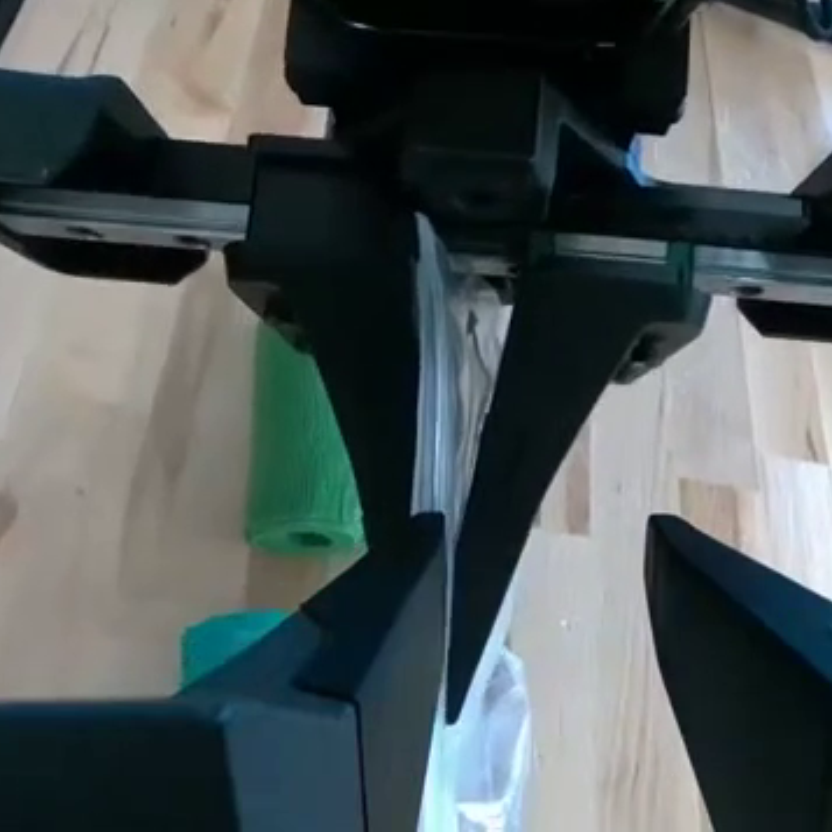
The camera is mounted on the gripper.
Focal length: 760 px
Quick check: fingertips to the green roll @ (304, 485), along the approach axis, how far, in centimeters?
Approx. 13cm.
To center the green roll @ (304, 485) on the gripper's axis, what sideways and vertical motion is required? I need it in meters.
Left: 0.07m, down: 0.05m.
